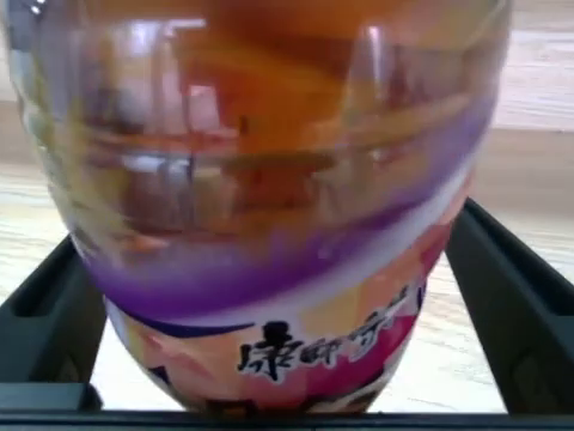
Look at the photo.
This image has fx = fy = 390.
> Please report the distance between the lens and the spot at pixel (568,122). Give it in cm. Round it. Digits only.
34
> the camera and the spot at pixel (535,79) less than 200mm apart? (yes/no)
No.
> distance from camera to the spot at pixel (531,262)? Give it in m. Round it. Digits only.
0.09
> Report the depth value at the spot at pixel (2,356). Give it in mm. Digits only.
63
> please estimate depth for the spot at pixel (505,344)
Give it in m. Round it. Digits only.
0.09
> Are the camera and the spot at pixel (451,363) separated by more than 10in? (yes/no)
No.
